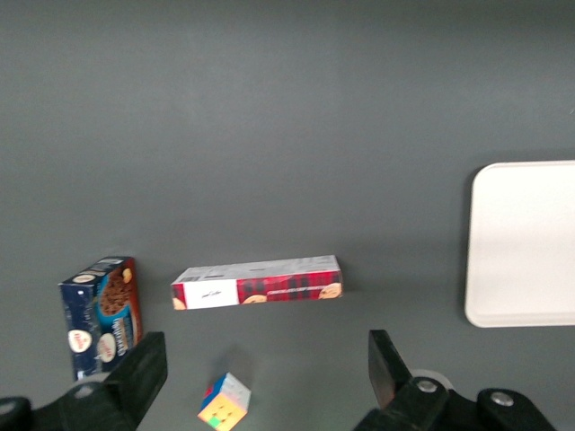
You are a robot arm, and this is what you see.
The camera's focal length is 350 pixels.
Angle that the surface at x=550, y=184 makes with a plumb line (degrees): 90
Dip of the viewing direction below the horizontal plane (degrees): 80
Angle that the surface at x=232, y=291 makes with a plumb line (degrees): 87
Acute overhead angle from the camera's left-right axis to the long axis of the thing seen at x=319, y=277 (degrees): 5
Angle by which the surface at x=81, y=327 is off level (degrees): 3
